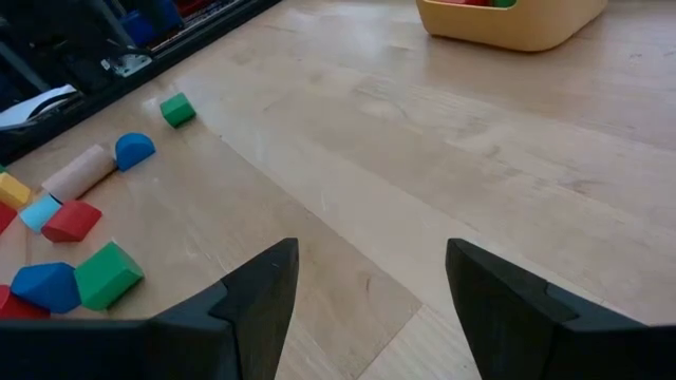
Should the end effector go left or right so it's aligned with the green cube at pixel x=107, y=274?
left
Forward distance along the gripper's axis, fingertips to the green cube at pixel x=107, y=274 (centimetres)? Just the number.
8.3
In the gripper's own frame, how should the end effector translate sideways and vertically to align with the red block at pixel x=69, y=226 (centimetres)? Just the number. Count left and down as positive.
(23.3, 7.0)
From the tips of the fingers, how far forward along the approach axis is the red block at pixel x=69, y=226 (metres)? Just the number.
0.156
